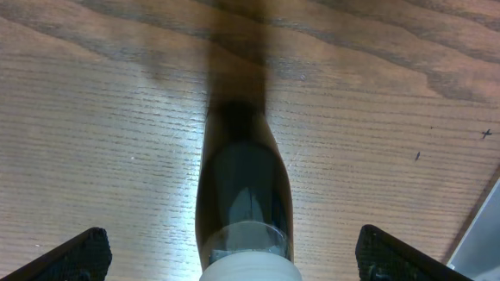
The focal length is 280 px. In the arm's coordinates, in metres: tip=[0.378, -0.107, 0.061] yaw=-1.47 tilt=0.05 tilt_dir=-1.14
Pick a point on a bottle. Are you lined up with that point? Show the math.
Bottle: pixel (244, 209)
Going straight down, the gripper lands at: (219, 145)
Gap right in the picture ~ 0.006 m
Gap up in the picture ~ 0.019 m (as if seen from straight overhead; perspective puts the point's pixel below the landing spot)
Picture right, in the arm's axes = (cos(yaw), sin(yaw)) = (cos(-1.47), sin(-1.47)) = (0.101, -0.995)
Picture up, in the arm's axes = (-sin(yaw), cos(yaw)) = (0.995, 0.101)
Move = gap right * picture right + gap up * picture up = 0.006 * (0.101, -0.995) + 0.019 * (0.995, 0.101) = (0.020, -0.004) m
New position = tip + move = (0.378, -0.107) + (0.020, -0.004) = (0.398, -0.111) m
Distance to move = sqrt(0.020**2 + (-0.004)**2) = 0.02040 m
Lined up (within 0.02 m)? 0.02040 >= 0.02, so no
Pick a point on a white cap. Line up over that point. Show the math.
White cap: pixel (252, 273)
Going straight down, the gripper lands at: (219, 145)
Gap right in the picture ~ 0.006 m
Gap up in the picture ~ 0.018 m (as if seen from straight overhead; perspective puts the point's pixel below the landing spot)
Picture right, in the arm's axes = (cos(yaw), sin(yaw)) = (cos(-1.47), sin(-1.47)) = (0.101, -0.995)
Picture up, in the arm's axes = (-sin(yaw), cos(yaw)) = (0.995, 0.101)
Move = gap right * picture right + gap up * picture up = 0.006 * (0.101, -0.995) + 0.018 * (0.995, 0.101) = (0.019, -0.004) m
New position = tip + move = (0.378, -0.107) + (0.019, -0.004) = (0.397, -0.111) m
Distance to move = sqrt(0.019**2 + (-0.004)**2) = 0.019 m
Lined up before the move (within 0.02 m)? 0.019 < 0.02, so yes
